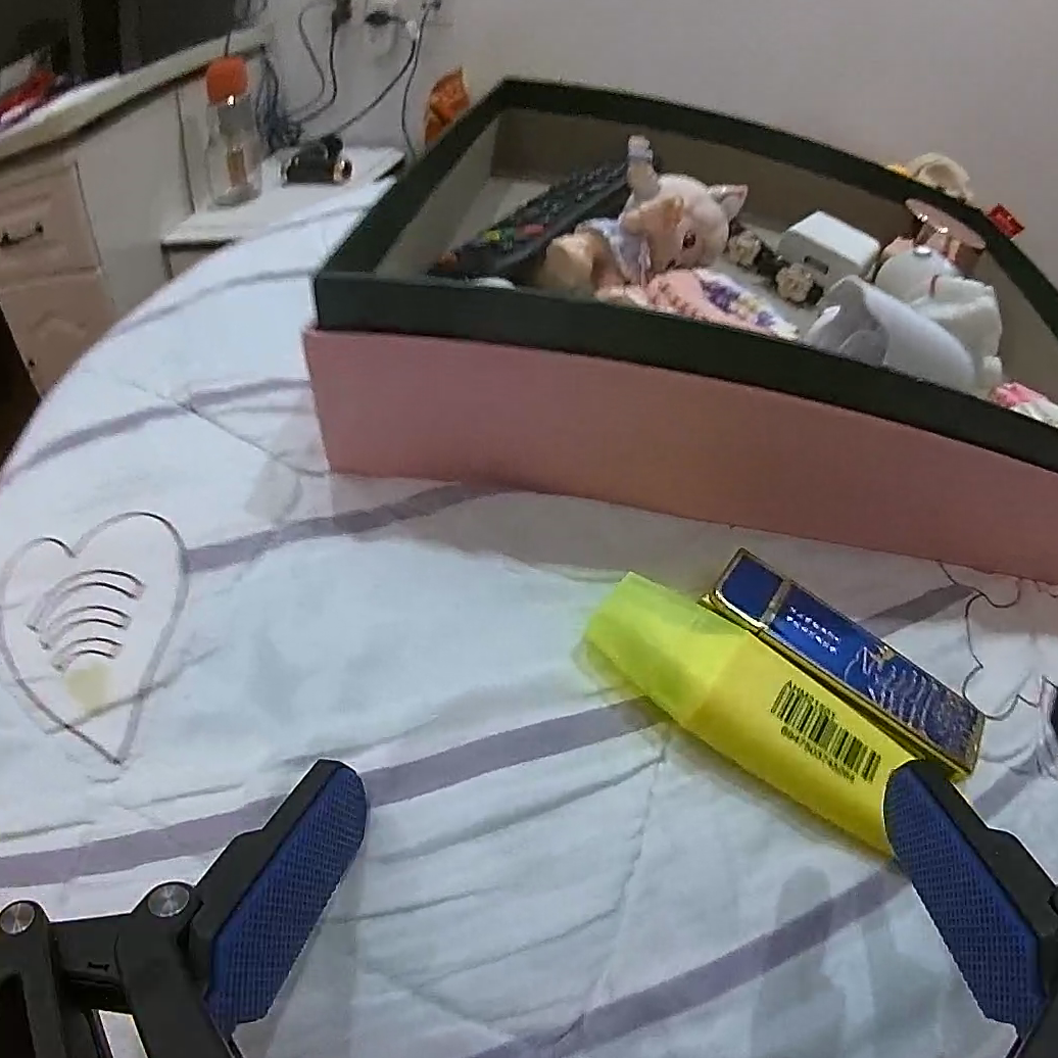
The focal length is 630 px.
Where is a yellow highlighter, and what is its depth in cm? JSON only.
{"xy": [705, 670], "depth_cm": 13.0}
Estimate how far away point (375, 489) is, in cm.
15.4
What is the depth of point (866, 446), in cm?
14.5
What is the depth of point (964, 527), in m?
0.168
